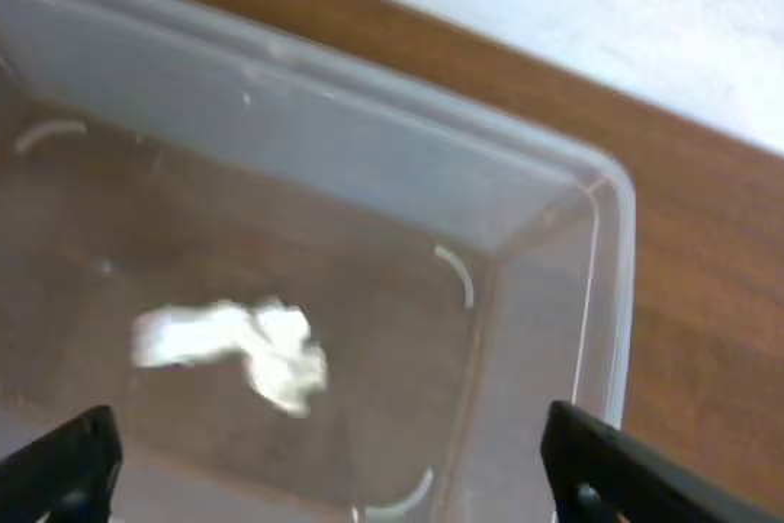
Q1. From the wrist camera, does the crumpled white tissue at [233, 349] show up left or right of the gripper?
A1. left

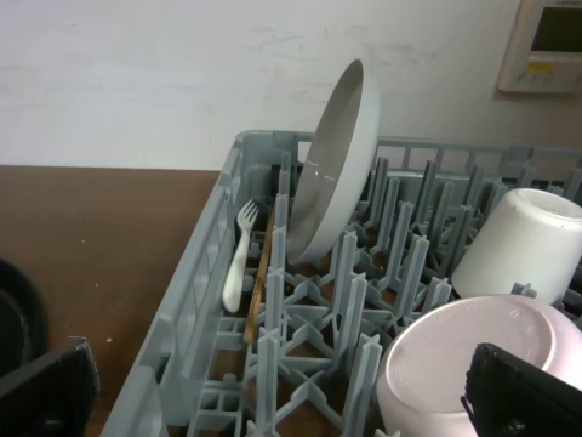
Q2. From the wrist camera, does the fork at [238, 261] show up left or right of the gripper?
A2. left

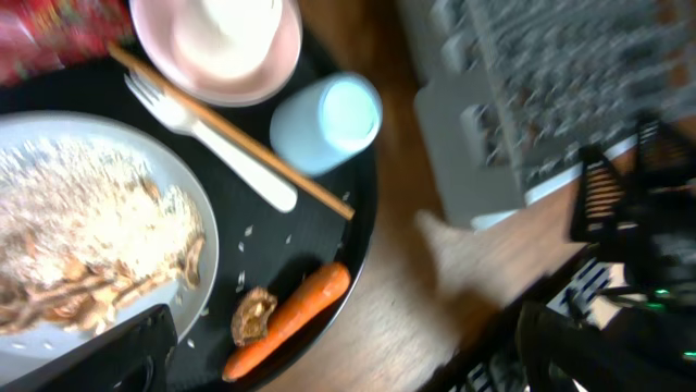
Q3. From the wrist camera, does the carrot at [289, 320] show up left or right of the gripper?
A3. left

